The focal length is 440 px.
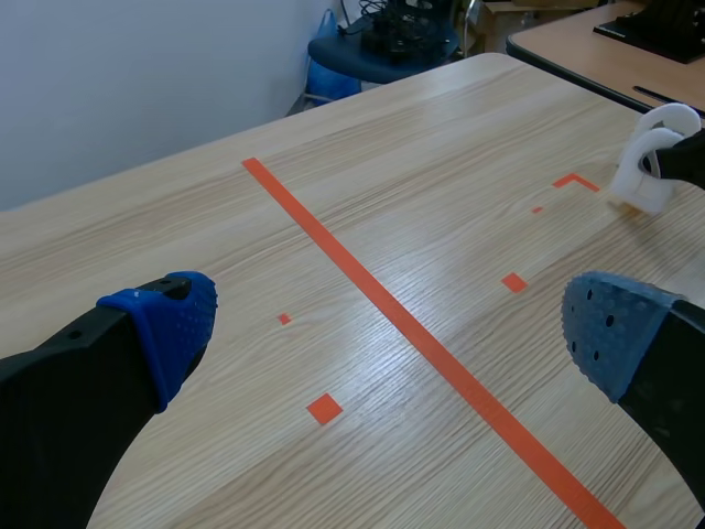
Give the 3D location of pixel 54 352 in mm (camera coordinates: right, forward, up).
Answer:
(-46, 65, -12)

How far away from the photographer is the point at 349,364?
341 millimetres

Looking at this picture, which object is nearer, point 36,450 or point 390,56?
point 36,450

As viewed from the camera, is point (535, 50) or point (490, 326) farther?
point (535, 50)

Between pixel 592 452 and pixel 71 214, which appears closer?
pixel 592 452

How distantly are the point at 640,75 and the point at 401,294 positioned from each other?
63.5 cm

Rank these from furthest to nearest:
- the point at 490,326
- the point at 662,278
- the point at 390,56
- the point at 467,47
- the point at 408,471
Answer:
1. the point at 467,47
2. the point at 390,56
3. the point at 662,278
4. the point at 490,326
5. the point at 408,471

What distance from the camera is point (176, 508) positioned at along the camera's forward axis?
27.0 centimetres

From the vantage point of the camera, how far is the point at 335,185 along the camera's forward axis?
1.591 ft

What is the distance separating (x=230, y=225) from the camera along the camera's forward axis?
43.9 cm

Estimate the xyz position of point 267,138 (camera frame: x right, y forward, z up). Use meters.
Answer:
(-0.112, 0.542, 0.169)

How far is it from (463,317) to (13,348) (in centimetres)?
36.7

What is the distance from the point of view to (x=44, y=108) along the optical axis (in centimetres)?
96.6

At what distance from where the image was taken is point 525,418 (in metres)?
0.316

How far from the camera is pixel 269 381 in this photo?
1.079 feet

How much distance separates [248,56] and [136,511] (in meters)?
1.479

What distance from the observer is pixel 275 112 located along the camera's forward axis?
5.535 feet

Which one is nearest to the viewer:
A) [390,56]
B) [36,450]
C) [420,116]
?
[36,450]

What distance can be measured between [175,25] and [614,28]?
1.059 metres

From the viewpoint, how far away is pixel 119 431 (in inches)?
3.10

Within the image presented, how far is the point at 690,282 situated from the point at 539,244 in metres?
0.141

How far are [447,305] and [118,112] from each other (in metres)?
1.113

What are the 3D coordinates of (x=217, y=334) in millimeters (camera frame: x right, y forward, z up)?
(-114, 355, -50)
